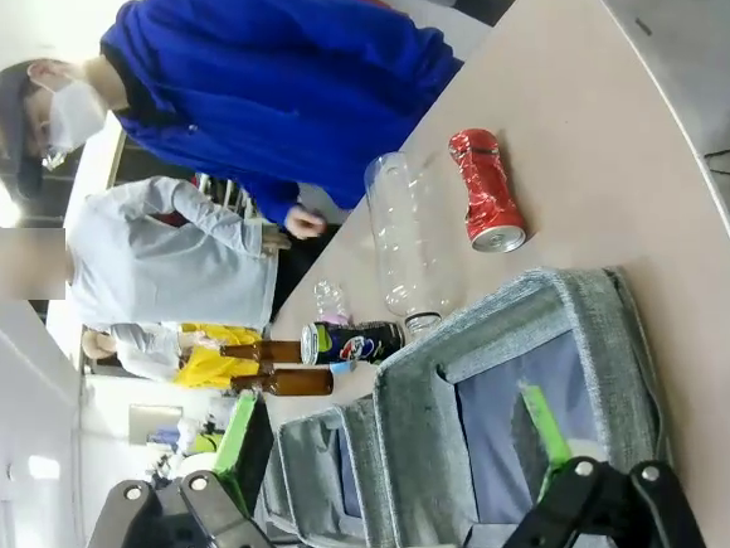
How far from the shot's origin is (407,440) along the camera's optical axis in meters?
0.473

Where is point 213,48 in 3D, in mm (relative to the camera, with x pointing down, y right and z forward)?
(-348, -236, 618)

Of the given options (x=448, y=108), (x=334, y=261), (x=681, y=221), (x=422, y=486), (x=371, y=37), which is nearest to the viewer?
(x=681, y=221)

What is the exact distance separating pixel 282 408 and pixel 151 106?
2.732 ft

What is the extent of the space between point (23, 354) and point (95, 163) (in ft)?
7.415

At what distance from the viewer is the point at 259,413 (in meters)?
0.133

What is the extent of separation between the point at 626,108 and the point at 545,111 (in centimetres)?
9.8

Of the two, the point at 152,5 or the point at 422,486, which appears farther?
the point at 152,5

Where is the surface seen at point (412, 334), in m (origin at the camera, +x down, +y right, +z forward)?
(0.080, 0.063, 0.599)

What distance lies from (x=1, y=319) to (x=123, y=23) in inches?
136.79

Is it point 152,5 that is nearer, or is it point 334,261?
point 152,5

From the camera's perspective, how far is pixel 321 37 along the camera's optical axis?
64.8cm

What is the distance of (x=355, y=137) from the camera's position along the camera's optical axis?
0.760 m

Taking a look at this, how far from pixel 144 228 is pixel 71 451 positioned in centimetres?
452.2

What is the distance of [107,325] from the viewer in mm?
1163

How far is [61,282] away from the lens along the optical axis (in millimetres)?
1029

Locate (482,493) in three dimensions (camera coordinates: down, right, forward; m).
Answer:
(0.227, 0.121, 0.424)

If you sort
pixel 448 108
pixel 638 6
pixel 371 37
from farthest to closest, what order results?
pixel 638 6
pixel 371 37
pixel 448 108

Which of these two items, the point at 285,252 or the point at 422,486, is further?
the point at 285,252

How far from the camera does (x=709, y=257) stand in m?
0.245

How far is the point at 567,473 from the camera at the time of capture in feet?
0.296

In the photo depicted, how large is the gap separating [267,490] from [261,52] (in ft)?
3.126

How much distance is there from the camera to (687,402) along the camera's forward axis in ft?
0.814
